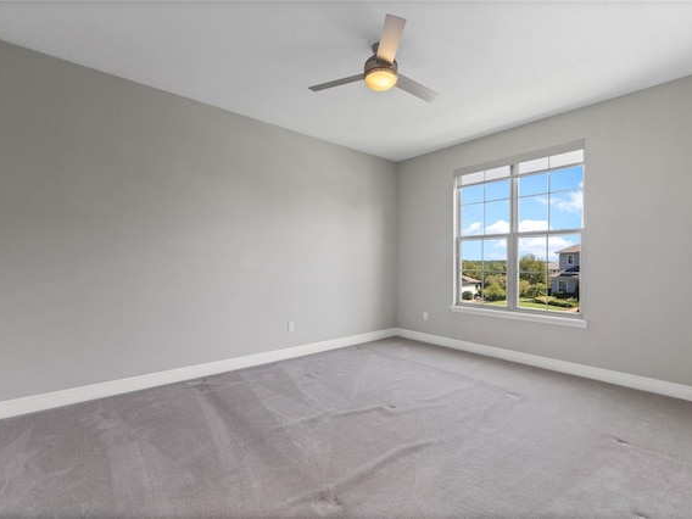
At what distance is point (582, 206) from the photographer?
3.62 metres

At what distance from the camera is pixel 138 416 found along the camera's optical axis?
2.75 meters

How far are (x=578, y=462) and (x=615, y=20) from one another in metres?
2.85

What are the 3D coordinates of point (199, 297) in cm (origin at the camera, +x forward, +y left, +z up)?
(368, 150, -39)

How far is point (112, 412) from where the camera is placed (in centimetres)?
281

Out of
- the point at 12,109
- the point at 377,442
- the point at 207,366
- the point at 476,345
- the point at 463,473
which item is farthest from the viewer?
the point at 476,345

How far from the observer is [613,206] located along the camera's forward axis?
339 cm

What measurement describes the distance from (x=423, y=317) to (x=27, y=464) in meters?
4.34

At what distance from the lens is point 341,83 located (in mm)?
2620

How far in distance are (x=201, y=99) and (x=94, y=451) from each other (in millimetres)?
3118

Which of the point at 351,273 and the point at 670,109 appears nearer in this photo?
the point at 670,109

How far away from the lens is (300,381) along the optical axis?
351 cm

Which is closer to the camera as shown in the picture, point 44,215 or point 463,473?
point 463,473

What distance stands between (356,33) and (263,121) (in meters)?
1.92

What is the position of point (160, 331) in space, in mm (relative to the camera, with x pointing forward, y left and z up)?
(3441, 1767, -692)

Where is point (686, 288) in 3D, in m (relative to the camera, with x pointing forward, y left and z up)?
(2.97, -2.95, -0.25)

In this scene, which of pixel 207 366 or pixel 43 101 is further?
pixel 207 366

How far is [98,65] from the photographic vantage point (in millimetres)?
3035

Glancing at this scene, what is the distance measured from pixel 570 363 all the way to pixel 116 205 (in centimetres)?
472

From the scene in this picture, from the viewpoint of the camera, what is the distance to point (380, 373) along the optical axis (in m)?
3.76

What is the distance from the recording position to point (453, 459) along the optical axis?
2118 millimetres

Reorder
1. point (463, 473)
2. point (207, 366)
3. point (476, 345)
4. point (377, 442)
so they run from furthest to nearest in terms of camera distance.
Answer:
point (476, 345) > point (207, 366) > point (377, 442) > point (463, 473)

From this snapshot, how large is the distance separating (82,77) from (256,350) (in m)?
3.02
